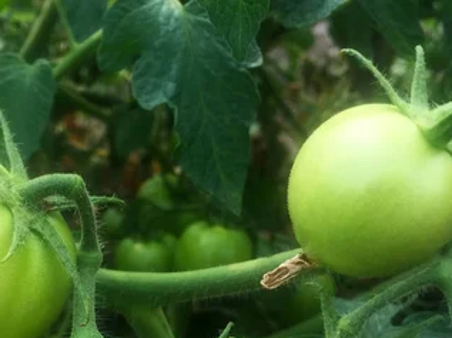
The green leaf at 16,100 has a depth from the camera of 48.7 centimetres.
